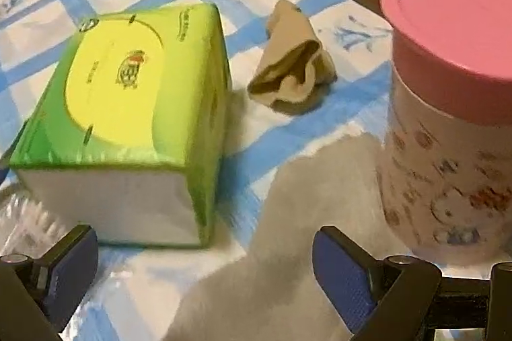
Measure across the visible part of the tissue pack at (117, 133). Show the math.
Physical span ≈ 14.8 cm
Edges: (103, 244), (133, 12)
Span in pixels = √((133 - 103)² + (244 - 12)²) = 234 px
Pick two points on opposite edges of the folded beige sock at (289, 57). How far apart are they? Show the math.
Physical span ≈ 5.5 cm
Edges: (263, 49), (336, 72)
Span in pixels = √((336 - 263)² + (72 - 49)²) = 77 px
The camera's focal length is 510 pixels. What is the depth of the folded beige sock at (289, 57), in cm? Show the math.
Distance from the camera = focal length × physical span / span in pixels = 510 × 5.5 / 77 = 36.4 cm
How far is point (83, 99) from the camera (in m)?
0.274
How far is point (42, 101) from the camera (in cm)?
28.4
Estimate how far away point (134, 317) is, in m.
0.263
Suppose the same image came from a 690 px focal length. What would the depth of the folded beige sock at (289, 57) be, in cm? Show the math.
Distance from the camera = focal length × physical span / span in pixels = 690 × 5.5 / 77 = 49.3 cm
